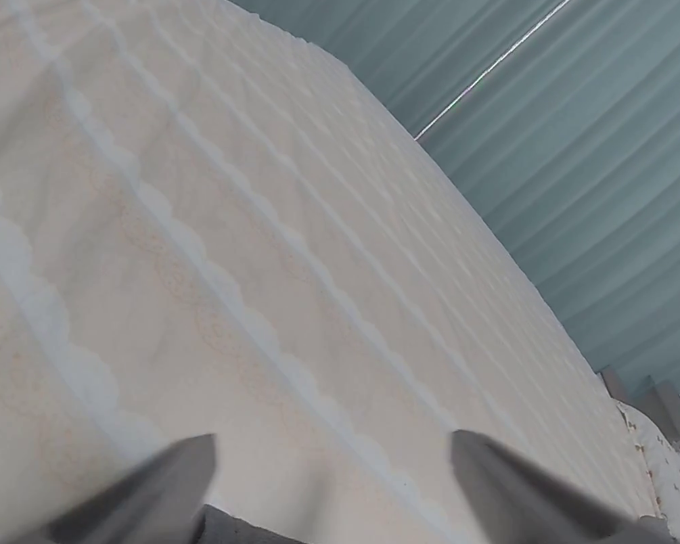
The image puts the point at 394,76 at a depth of 1.27 meters.
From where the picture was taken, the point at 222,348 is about 0.15 meters away.
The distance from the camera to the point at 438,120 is 1.27 meters.
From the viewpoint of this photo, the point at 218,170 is 0.22 meters away.
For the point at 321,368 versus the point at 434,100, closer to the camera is the point at 321,368.
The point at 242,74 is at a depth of 0.36 meters.
